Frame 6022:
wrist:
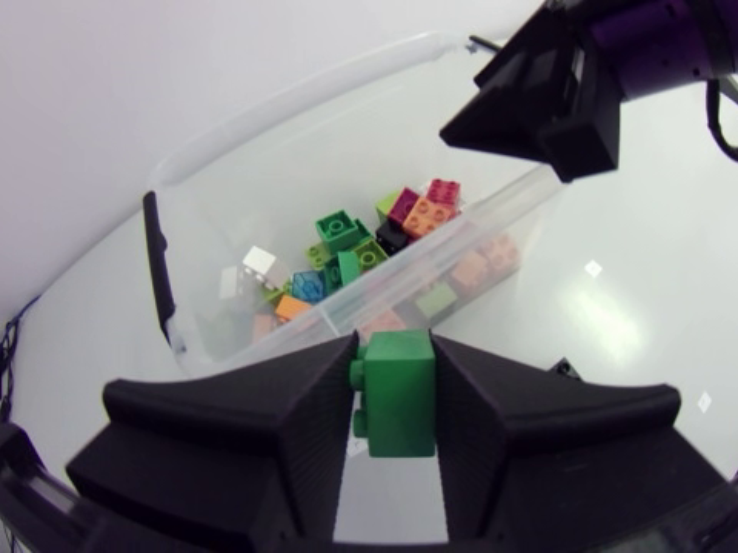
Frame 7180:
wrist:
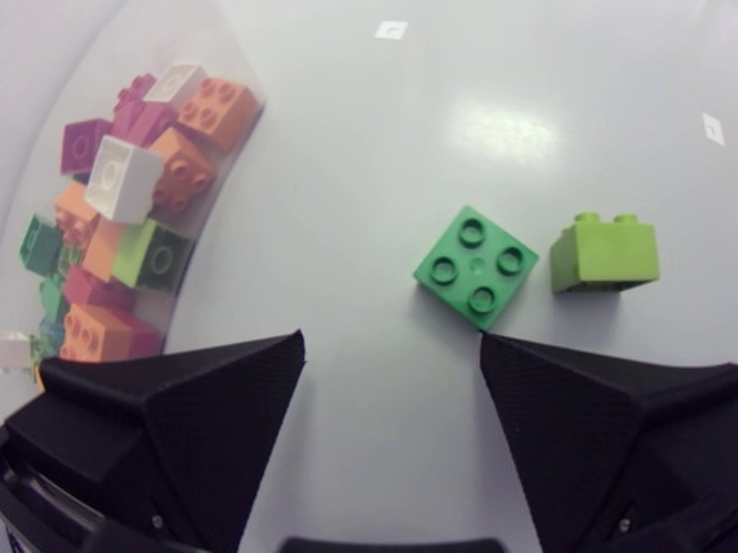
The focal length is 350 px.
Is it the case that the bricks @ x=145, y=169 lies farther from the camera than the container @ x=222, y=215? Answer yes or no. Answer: No
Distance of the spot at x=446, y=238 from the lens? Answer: 11.5 centimeters
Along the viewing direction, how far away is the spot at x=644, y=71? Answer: 12.1 centimeters
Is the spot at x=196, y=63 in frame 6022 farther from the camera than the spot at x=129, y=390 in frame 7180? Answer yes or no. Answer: Yes
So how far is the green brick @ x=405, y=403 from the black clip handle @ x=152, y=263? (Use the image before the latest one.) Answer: 14.8 centimeters
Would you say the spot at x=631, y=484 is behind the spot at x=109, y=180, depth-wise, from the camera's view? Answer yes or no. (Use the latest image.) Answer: No
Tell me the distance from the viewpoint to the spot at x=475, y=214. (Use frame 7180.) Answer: 11.3 centimeters
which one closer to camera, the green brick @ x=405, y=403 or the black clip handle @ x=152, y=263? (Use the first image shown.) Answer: The green brick
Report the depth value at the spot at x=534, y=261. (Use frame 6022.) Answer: 31.8 centimeters
